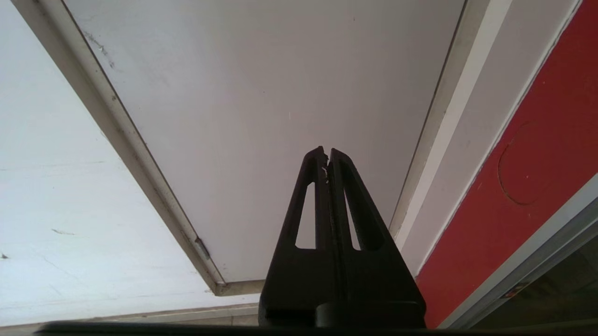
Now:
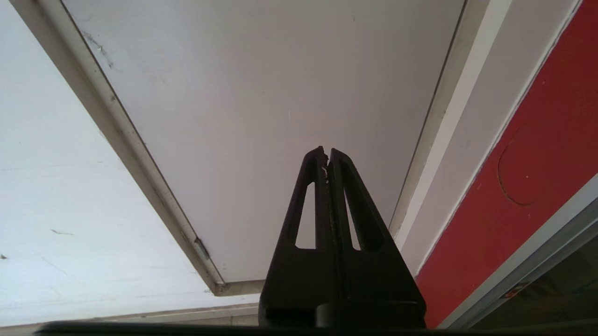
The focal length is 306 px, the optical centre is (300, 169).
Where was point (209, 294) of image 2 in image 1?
[209, 294]
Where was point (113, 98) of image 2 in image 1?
[114, 97]
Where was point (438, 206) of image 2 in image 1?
[439, 205]
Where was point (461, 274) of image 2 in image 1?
[461, 274]
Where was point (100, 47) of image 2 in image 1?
[101, 47]
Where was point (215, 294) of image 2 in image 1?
[215, 294]
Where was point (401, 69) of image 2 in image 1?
[401, 69]
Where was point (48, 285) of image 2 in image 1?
[49, 284]
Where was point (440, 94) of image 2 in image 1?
[440, 94]
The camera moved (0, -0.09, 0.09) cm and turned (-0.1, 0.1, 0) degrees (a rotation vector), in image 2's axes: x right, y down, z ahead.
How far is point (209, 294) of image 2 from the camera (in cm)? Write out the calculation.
In image 1: (209, 294)
Lens distortion: small
With the camera's turn undone = (209, 294) rotated by (0.1, -0.1, 0) degrees = (208, 293)
Parallax in x = 208 − 209 = -1 px, too small to triangulate
Depth by eye ≈ 98.8 cm
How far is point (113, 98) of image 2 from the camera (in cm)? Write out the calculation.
In image 1: (114, 97)
Lens distortion: small
With the camera's turn undone = (114, 97) rotated by (0.1, -0.1, 0) degrees = (113, 96)
Parallax in y = 96 − 98 = -2 px, too small to triangulate
Depth by eye ≈ 46.2 cm
